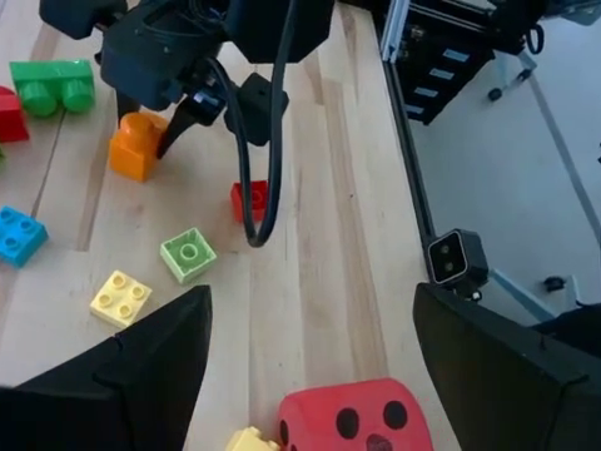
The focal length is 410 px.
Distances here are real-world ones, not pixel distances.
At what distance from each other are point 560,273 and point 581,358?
2.117m

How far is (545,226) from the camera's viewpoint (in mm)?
1979

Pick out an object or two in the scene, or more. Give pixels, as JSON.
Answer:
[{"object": "red block", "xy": [258, 199]}]

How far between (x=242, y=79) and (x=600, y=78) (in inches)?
134.25

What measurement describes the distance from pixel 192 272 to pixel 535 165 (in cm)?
231.8

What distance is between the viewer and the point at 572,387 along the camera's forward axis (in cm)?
5.9

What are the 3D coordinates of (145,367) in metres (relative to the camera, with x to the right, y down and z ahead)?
(-0.025, 0.023, 0.064)

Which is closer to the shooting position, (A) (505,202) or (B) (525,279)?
(B) (525,279)

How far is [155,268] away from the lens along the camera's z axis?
32.5 cm

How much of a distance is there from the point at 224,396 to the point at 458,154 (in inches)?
77.00

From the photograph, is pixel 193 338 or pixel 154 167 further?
pixel 154 167

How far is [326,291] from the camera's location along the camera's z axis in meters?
0.369

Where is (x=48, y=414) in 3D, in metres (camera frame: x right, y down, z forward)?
(-0.027, 0.020, 0.041)

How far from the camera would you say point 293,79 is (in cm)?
49.1

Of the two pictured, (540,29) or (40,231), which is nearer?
(40,231)

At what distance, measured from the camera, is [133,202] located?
0.345 meters

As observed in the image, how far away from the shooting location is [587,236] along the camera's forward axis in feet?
6.734

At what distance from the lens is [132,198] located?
0.346m
